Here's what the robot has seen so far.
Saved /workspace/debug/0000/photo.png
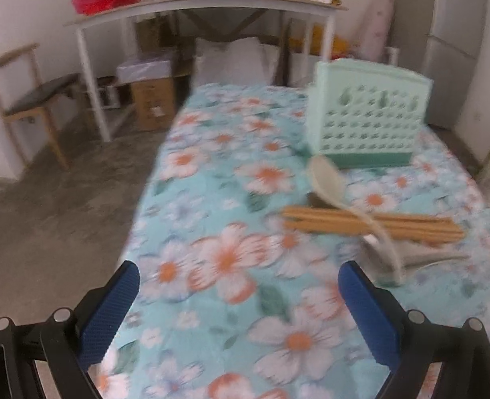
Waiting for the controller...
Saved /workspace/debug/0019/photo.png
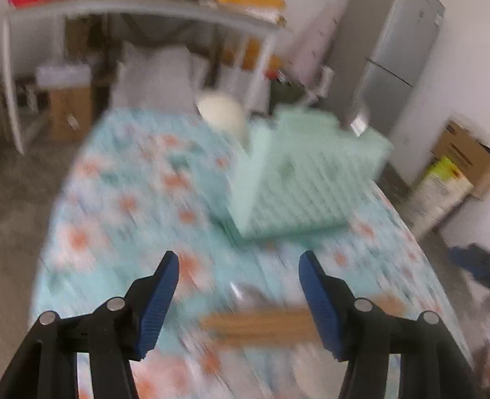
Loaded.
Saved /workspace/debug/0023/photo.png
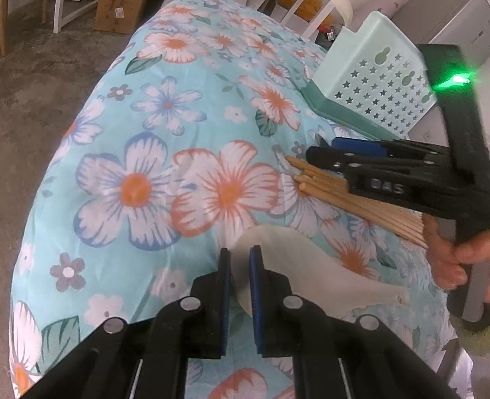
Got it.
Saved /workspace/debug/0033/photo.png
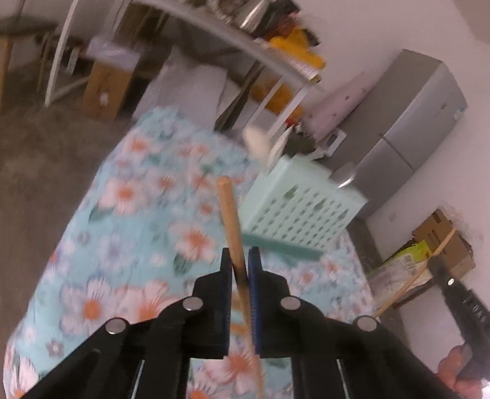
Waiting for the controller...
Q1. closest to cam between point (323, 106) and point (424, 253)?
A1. Point (424, 253)

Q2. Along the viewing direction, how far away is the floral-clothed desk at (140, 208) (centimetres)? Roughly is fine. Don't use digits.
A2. Twenty-eight centimetres

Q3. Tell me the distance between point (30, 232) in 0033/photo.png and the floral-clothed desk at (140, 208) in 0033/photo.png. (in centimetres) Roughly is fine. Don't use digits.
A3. Sixty-one centimetres

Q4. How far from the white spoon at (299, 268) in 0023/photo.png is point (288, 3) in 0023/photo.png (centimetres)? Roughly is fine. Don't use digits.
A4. One hundred ninety-four centimetres

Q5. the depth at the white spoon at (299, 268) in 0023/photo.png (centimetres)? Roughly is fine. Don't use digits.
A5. Thirteen centimetres

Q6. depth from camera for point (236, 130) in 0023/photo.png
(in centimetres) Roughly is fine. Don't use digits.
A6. Sixteen centimetres

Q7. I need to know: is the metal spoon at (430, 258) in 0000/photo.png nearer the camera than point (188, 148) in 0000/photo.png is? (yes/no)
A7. Yes

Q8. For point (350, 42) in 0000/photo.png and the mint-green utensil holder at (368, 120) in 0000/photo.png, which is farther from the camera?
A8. Point (350, 42) in 0000/photo.png

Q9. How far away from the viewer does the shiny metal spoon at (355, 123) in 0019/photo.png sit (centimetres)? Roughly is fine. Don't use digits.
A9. Twenty-six centimetres

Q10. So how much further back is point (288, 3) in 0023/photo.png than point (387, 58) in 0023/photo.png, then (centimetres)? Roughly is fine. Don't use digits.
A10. One hundred sixteen centimetres

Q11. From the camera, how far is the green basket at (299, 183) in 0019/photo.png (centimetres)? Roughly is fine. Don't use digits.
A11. Twenty-five centimetres

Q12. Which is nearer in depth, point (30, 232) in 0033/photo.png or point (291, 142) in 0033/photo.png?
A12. Point (30, 232) in 0033/photo.png

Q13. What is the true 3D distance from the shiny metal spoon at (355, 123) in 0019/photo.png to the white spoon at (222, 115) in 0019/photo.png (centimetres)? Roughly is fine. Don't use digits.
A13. Fifteen centimetres

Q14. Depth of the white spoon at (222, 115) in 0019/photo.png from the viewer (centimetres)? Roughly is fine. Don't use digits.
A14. Twenty-three centimetres

